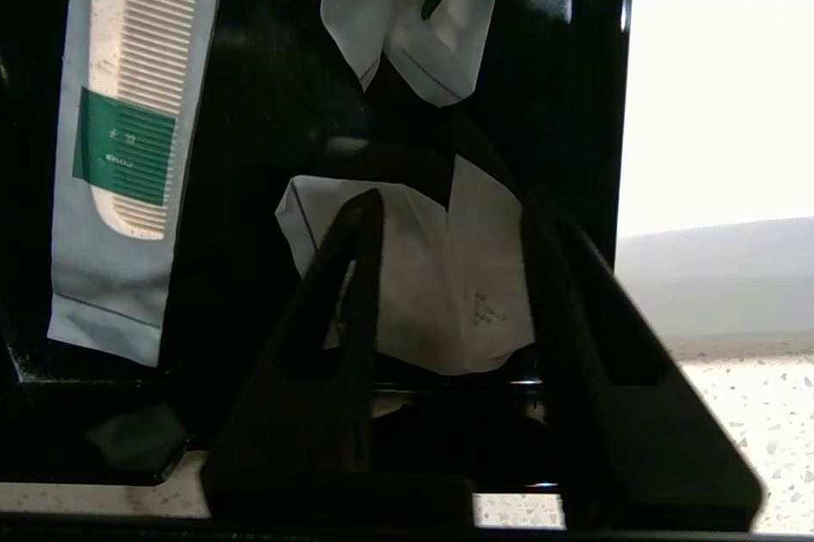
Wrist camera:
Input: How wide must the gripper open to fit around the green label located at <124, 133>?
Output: 2.7 centimetres, roughly.
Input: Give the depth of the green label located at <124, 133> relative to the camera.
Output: 16.2 centimetres.
